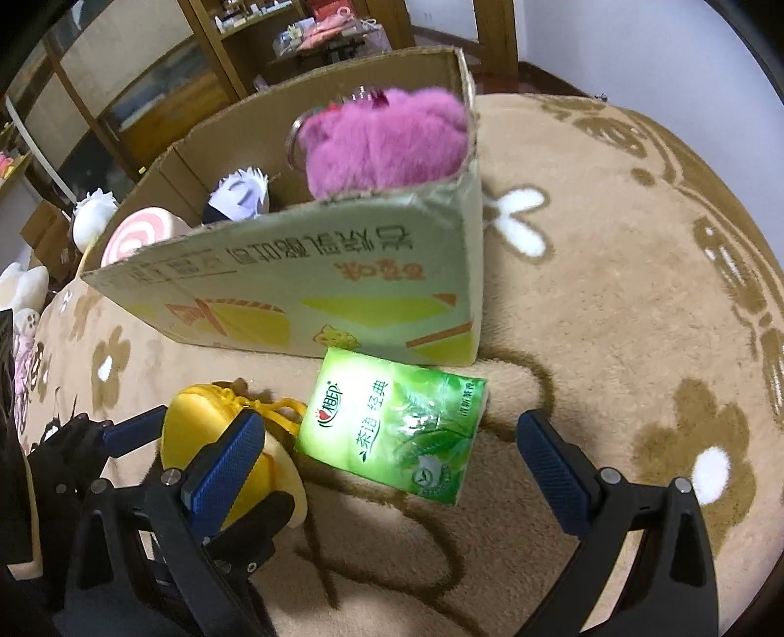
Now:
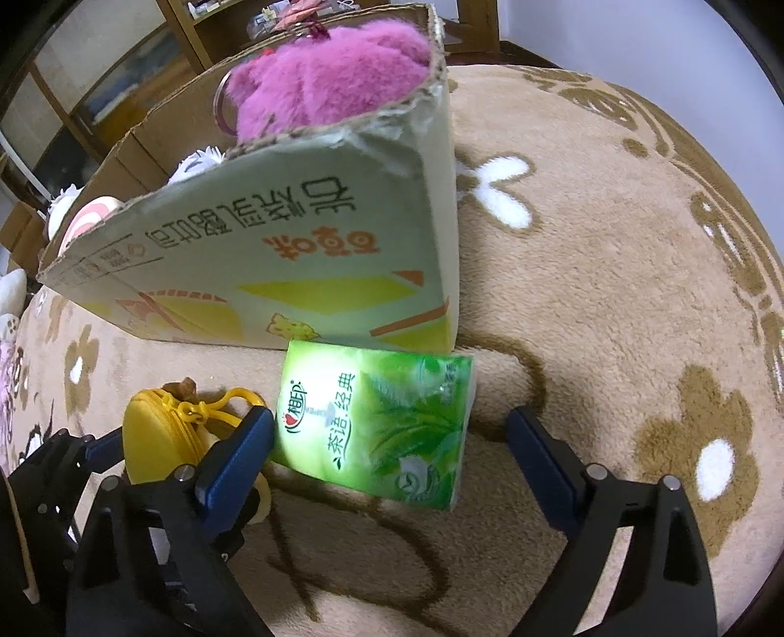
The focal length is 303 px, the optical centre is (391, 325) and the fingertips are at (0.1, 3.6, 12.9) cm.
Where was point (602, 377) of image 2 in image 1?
[604, 388]
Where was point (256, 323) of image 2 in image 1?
[304, 332]
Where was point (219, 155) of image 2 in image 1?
[261, 177]
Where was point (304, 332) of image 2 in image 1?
[347, 342]
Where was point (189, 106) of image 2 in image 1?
[232, 128]
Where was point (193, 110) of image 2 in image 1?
[235, 132]
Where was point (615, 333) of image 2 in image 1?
[617, 350]
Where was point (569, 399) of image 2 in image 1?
[574, 406]
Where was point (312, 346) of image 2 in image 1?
[349, 356]
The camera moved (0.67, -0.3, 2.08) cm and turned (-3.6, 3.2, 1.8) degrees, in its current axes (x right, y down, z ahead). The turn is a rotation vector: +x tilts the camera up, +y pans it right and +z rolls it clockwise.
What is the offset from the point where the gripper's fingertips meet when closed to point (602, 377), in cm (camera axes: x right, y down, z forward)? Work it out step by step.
Match in image 1: (604, 388)
Lens distortion: too large to triangulate
Depth ≈ 11.0 cm
Right of the camera ≈ 9.5 cm
Down from the camera ≈ 2.3 cm
Offset = (right, down, depth) - fingertips = (9.5, 2.3, 11.0) - (0.1, 3.6, 12.9) = (9.4, -1.3, -1.9) cm
Between the fingers? no
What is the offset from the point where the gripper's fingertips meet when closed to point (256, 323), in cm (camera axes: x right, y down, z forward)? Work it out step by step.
Match in image 1: (304, 332)
Lens distortion: too large to triangulate
Depth ≈ 11.1 cm
Right of the camera ≈ -5.3 cm
Down from the camera ≈ -0.1 cm
Offset = (right, down, depth) - fingertips = (-5.3, -0.1, 11.1) - (0.1, 3.6, 12.9) = (-5.4, -3.7, -1.8) cm
Between the fingers? no
